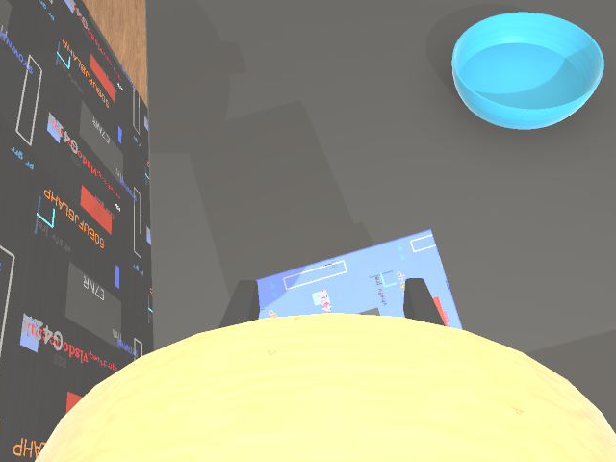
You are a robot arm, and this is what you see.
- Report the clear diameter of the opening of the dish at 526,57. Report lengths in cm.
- 10.3 cm
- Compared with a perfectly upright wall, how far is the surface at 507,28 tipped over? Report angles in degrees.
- 13°
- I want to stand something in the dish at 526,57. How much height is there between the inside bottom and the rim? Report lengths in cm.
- 2.3 cm
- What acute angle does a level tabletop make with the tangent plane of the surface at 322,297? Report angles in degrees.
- 25°
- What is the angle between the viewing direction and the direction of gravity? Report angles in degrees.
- 32°
